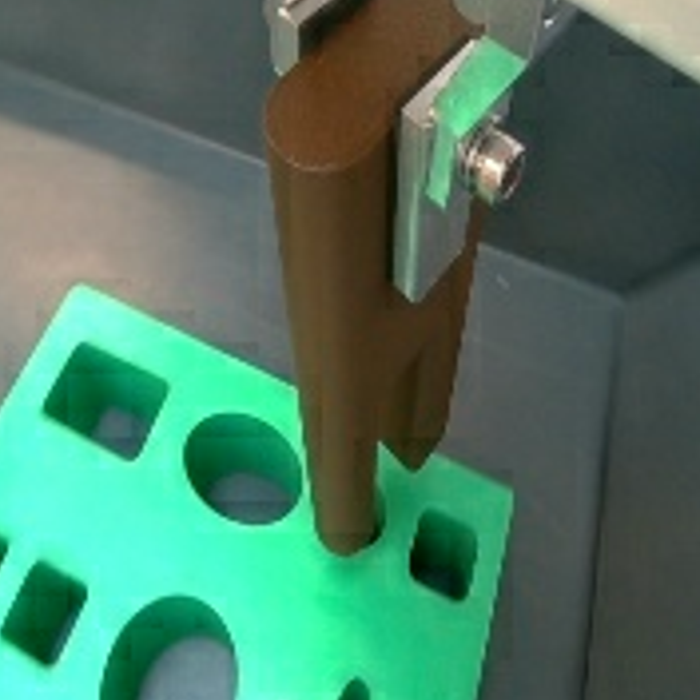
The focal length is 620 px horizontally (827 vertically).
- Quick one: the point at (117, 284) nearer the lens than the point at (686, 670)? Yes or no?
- no
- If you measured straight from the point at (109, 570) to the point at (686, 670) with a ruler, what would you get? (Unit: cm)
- They're about 24.5cm apart.
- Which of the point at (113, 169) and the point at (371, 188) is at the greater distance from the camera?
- Probably the point at (113, 169).
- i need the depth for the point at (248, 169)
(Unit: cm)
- It's roughly 43.0cm from the lens.
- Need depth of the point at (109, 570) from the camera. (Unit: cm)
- Depth: 26.0cm.
